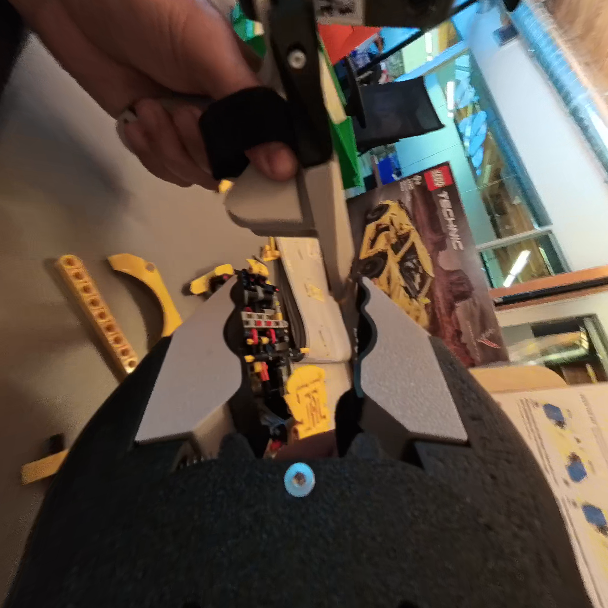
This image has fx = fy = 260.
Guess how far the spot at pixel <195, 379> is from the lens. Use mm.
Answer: 75 mm
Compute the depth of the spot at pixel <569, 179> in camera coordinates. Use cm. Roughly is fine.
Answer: 322 cm
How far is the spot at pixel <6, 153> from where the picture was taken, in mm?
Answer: 128 mm
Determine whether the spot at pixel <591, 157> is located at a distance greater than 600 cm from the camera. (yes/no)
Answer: no
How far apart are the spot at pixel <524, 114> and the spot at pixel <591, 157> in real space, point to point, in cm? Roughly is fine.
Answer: 113 cm
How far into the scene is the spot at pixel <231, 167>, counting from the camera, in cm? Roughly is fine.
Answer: 12 cm
